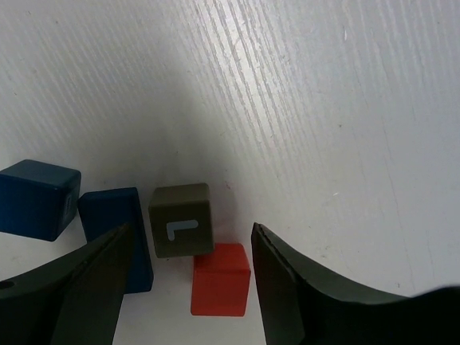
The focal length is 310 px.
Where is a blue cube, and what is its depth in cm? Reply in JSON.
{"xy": [35, 194], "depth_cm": 14.3}
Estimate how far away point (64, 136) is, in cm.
16.2
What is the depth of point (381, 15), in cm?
14.8
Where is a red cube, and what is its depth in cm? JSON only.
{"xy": [222, 275], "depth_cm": 16.0}
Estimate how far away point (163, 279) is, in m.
0.19
